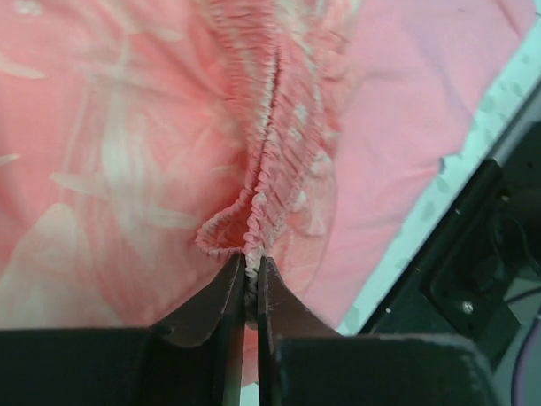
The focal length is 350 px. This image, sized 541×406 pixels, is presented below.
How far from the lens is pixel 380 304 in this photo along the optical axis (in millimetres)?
243

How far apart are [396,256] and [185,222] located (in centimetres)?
15.5

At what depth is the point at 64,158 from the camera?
160mm

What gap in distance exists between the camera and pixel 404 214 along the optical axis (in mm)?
238

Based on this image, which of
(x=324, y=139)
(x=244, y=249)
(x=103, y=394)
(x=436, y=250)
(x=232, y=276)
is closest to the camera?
(x=103, y=394)

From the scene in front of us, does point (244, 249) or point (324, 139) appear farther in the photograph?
point (324, 139)

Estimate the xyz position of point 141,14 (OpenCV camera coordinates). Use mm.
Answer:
(-63, -92, 168)

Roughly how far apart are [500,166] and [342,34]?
187 millimetres

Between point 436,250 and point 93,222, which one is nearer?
point 93,222

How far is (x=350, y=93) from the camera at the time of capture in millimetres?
215

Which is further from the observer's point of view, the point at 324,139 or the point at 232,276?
the point at 324,139

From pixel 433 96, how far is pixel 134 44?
7.66 inches

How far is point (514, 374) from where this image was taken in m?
0.29

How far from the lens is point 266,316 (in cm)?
8.1

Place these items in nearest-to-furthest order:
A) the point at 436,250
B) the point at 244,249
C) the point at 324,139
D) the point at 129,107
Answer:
the point at 244,249, the point at 129,107, the point at 324,139, the point at 436,250

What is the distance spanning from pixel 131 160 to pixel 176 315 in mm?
112

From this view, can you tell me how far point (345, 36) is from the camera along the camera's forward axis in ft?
0.69

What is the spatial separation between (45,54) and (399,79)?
20.3cm

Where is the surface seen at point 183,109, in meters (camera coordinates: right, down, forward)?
(-0.045, -0.048, 0.179)

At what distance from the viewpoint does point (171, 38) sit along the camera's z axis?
173 millimetres

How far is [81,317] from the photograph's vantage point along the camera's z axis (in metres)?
0.16

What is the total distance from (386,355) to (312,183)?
0.570ft

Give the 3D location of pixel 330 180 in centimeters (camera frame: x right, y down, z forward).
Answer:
(3.7, -1.4, 21.2)
